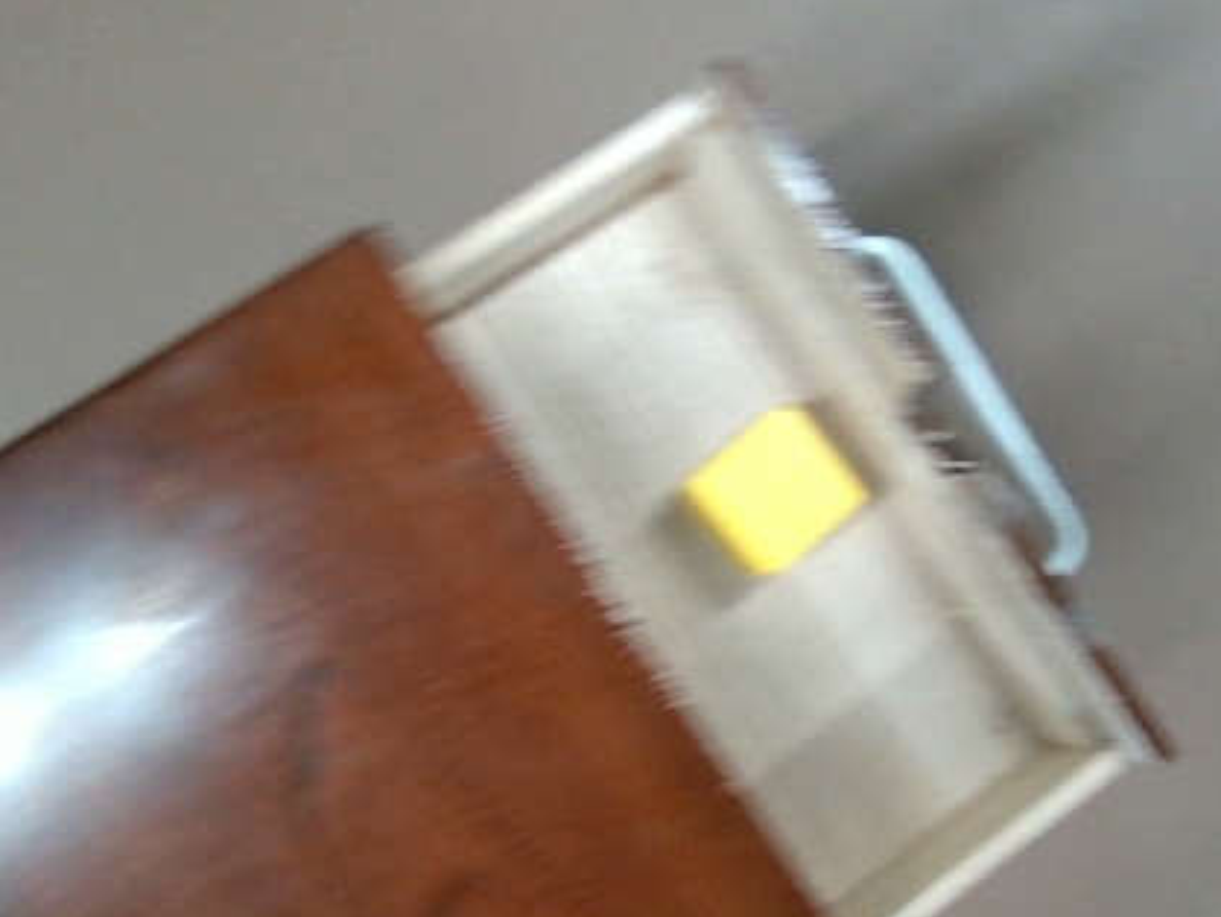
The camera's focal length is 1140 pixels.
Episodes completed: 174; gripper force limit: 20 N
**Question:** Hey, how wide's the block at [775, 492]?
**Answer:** About 6.1 cm.

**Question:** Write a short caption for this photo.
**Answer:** Yellow block in an open drawer

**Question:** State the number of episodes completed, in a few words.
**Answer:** 174 episodes

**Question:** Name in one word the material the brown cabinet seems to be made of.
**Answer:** Wood

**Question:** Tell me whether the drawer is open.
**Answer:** Yes, it's open.

